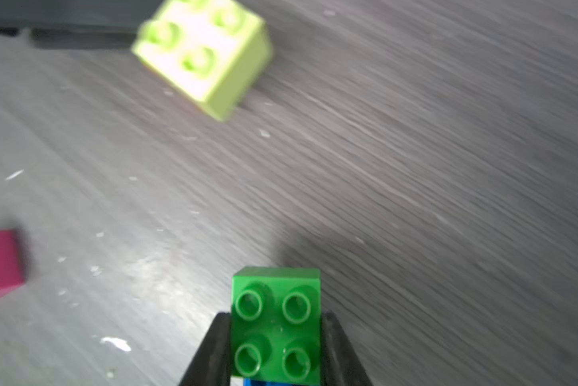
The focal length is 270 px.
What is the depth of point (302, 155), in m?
0.132
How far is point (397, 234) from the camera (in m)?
0.121
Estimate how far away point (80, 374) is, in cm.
13.6
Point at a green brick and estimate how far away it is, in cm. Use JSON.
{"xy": [276, 295], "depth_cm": 9.0}
